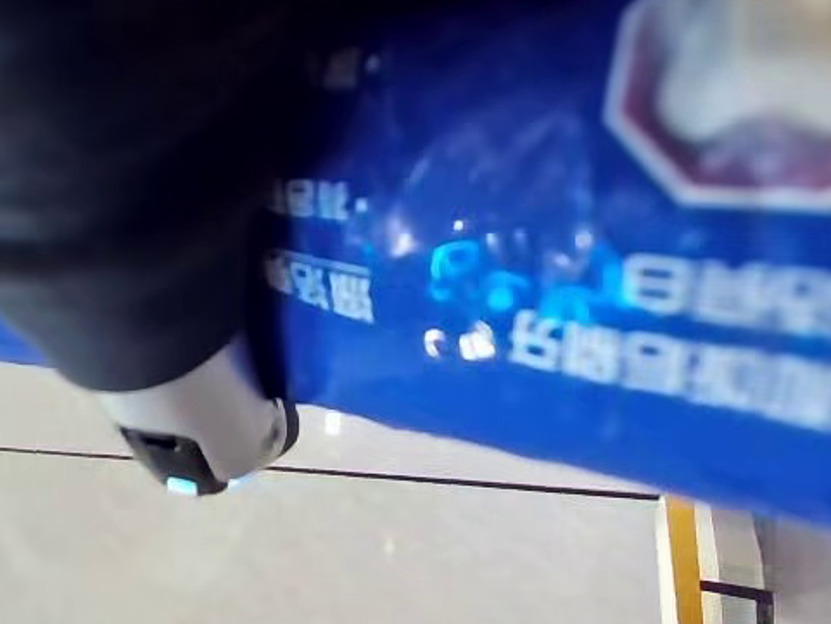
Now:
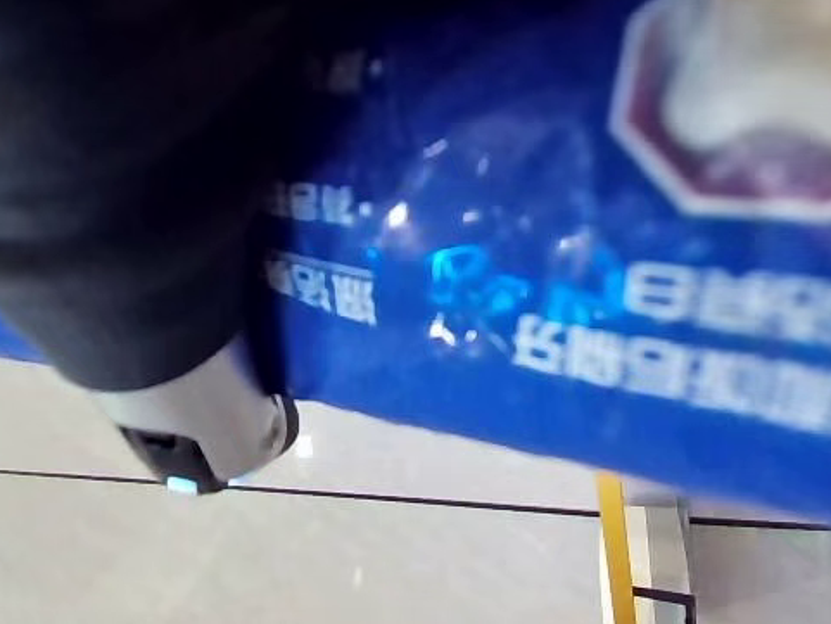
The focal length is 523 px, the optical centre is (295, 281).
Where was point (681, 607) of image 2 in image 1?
[753, 603]
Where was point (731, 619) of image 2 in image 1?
[801, 610]
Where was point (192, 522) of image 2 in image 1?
[220, 502]
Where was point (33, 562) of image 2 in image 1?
[68, 539]
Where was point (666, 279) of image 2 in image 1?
moved
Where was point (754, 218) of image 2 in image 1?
moved
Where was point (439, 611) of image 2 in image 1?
[479, 595]
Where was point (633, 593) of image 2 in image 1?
[700, 587]
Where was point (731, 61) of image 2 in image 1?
moved
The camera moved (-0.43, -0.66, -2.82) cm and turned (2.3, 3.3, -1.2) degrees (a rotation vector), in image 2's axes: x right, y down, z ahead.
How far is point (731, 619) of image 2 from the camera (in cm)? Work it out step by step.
Same point in image 1: (801, 610)
Lens distortion: too large to triangulate
Estimated depth ≈ 41.3 cm
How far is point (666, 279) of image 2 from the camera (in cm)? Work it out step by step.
Same point in image 1: it moved, so can't triangulate
Estimated depth ≈ 5.3 cm
